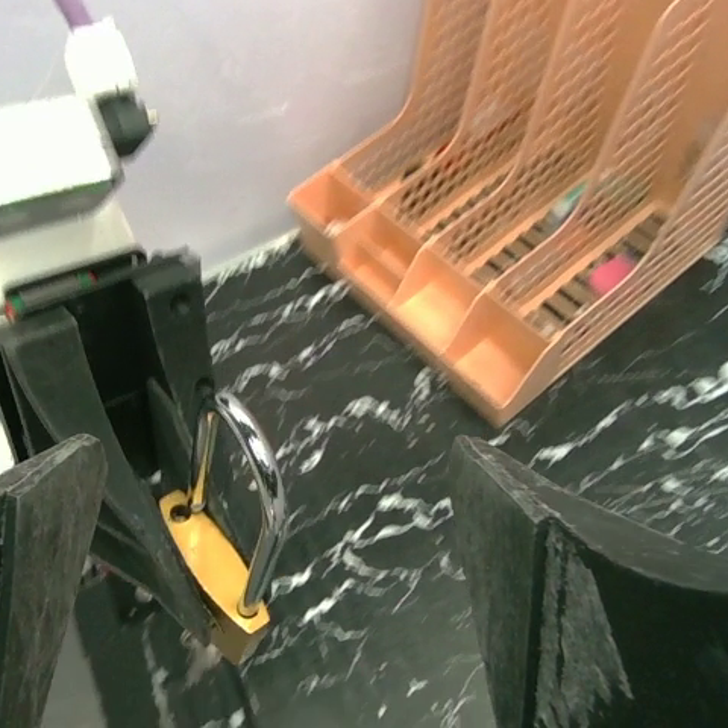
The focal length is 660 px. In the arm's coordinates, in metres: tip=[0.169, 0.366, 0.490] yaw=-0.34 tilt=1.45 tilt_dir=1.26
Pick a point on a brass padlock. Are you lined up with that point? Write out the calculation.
Brass padlock: pixel (232, 583)
Going straight down, the gripper lands at: (418, 697)
Offset right in the image ≈ -0.035 m
Offset up in the image ≈ -0.006 m, ignoring height (the point only appears above the landing spot because of the viewpoint)
Image right, in the arm's axes = (cos(yaw), sin(yaw)) = (cos(-0.34), sin(-0.34)) = (0.943, -0.333)
Image up, in the arm's axes = (-sin(yaw), cos(yaw)) = (0.333, 0.943)
Move = offset right × image right + offset up × image up = -0.035 × (0.943, -0.333) + (-0.006) × (0.333, 0.943) = (-0.035, 0.006) m
Goal = tip + move = (0.169, 0.366) + (-0.035, 0.006) = (0.134, 0.372) m
Length of the move = √((-0.035)² + 0.006²) = 0.036 m
Lined up (within 0.02 m)? 0.036 ≥ 0.02, so no
